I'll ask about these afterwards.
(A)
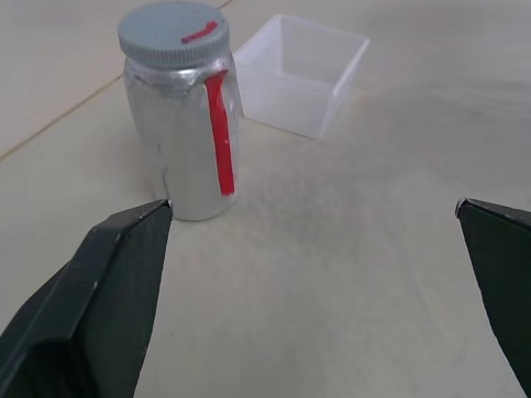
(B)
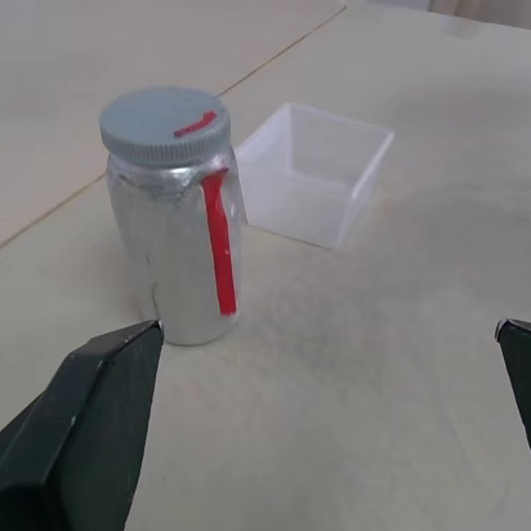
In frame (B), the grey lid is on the left.
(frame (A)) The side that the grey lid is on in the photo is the left.
